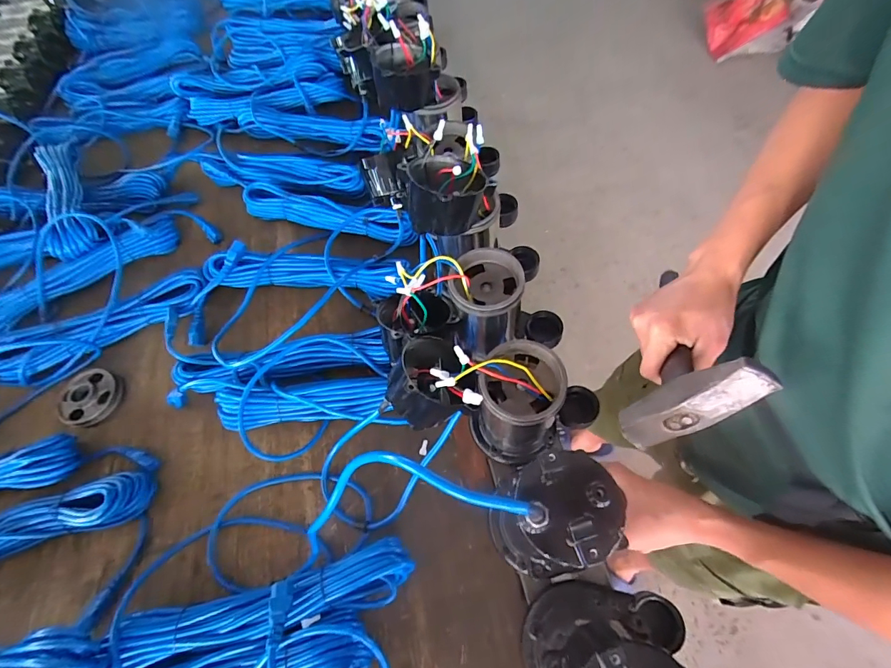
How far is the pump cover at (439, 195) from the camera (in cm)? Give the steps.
Edges: (403, 181), (488, 181)
Physical size: about 10.5 cm
Size in the image = 488 - 403 = 85 px
Focal length: about 410 px
Distance from the camera = focal length * physical size / size in the image = 410 * 10.5 / 85 = 50.6 cm
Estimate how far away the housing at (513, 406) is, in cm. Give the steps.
Edges: (520, 339), (520, 461)
Physical size: about 14.5 cm
Size in the image = 461 - 339 = 122 px
Distance from the camera = focal length * physical size / size in the image = 410 * 14.5 / 122 = 48.7 cm
